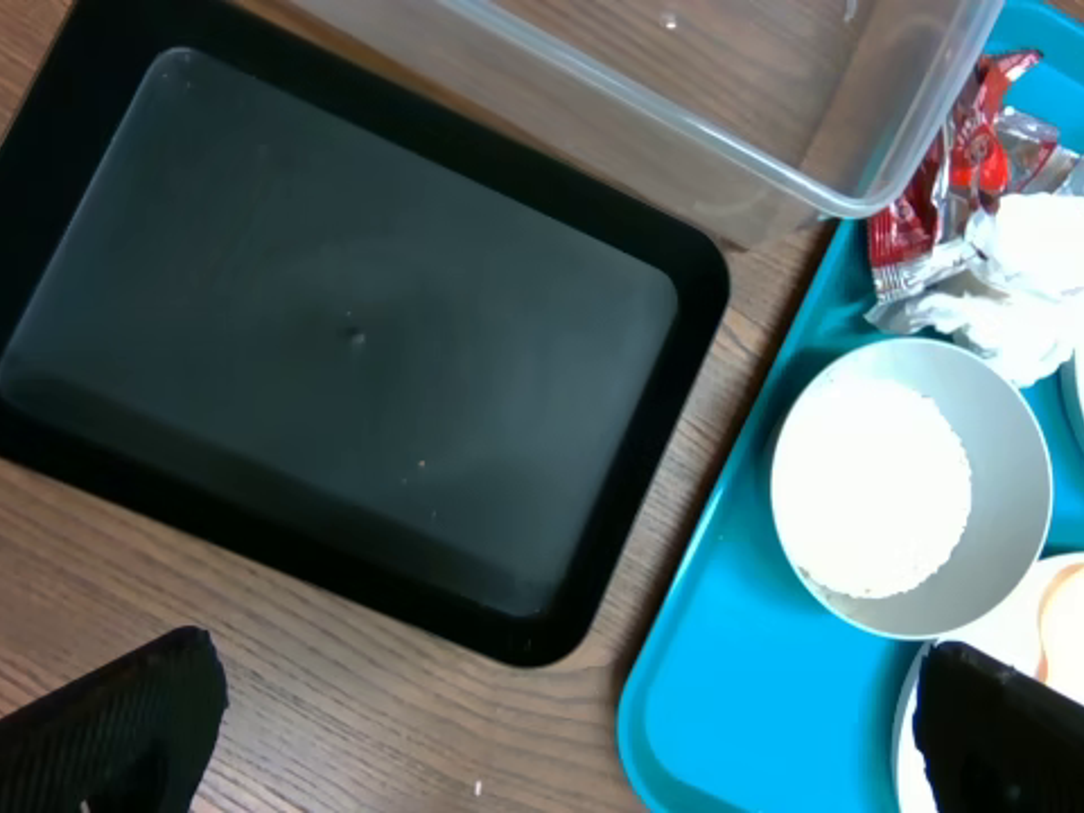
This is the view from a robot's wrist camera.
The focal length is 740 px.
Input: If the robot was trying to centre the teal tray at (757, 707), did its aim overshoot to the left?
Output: yes
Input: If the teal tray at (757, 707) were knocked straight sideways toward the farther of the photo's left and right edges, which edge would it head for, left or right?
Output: left
